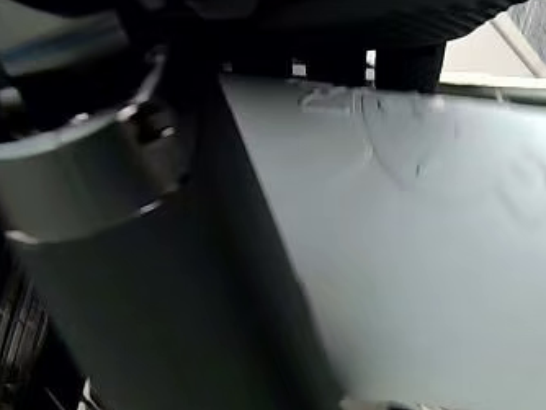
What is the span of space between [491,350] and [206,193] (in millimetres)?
62

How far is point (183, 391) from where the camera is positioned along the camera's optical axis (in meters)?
0.06

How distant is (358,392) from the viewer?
88 mm

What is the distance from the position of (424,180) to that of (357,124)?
16 mm

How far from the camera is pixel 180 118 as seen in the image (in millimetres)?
55

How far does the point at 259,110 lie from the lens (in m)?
0.09

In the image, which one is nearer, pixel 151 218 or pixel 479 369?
pixel 151 218

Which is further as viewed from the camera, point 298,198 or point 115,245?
point 298,198

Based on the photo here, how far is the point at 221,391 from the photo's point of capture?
65 mm

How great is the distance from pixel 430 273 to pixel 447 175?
18 millimetres

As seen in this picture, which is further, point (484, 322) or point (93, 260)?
point (484, 322)

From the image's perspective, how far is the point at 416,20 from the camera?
72mm

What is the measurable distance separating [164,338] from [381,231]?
4.3 cm

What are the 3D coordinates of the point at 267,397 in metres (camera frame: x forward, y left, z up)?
(0.067, 0.001, -0.026)

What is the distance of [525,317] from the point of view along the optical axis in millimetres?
88

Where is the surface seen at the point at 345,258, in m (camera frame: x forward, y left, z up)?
(0.085, -0.013, -0.009)

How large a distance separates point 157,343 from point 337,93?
0.06 metres

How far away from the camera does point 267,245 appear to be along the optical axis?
68mm

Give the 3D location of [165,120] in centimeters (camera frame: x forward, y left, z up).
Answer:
(5.3, 1.2, 0.9)

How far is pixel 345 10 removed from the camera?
6.2 centimetres

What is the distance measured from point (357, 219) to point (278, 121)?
0.02 m
